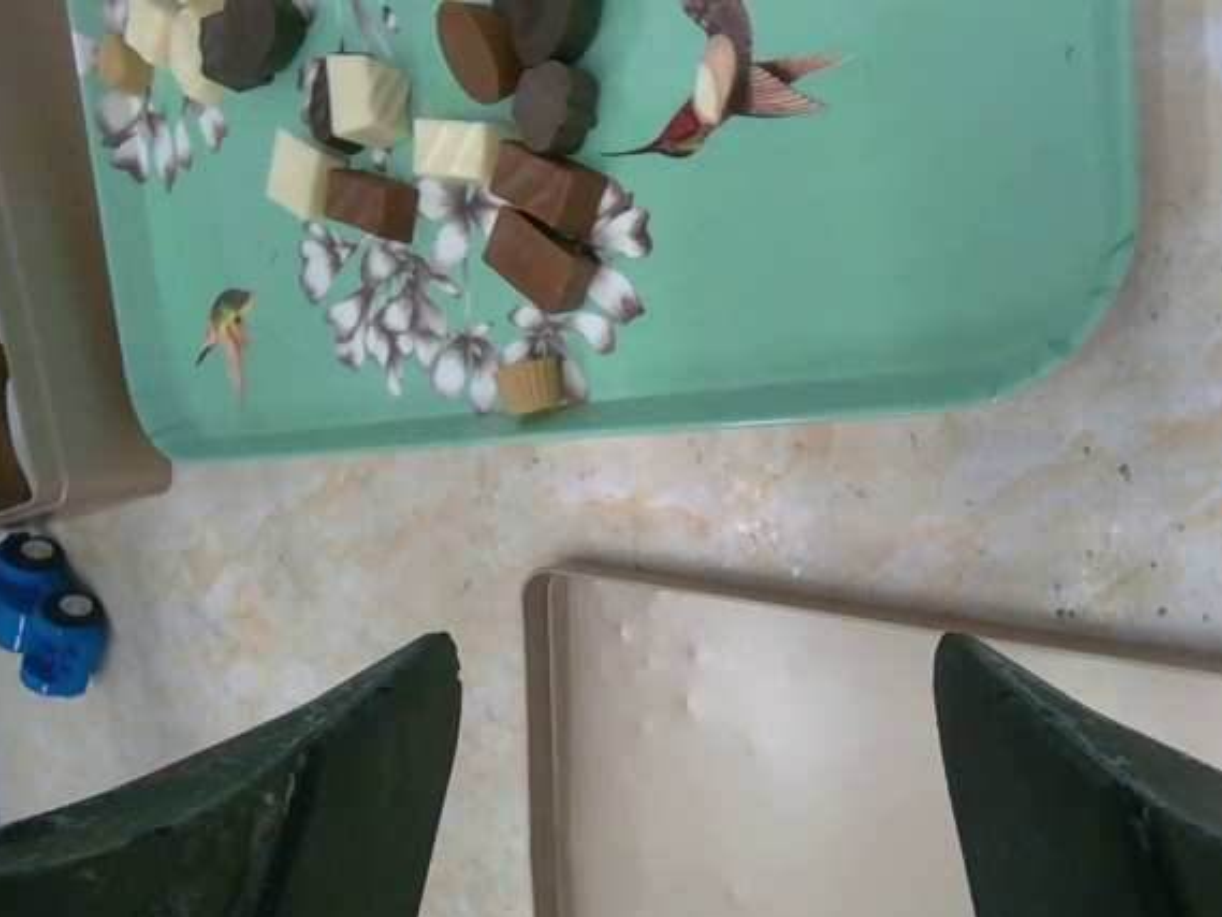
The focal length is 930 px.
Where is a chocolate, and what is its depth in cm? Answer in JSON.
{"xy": [553, 102], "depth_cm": 28.5}
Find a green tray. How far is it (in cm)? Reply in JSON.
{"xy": [864, 263], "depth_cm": 25.9}
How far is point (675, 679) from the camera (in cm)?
32.0
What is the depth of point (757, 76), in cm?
26.7
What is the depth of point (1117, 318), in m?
0.232
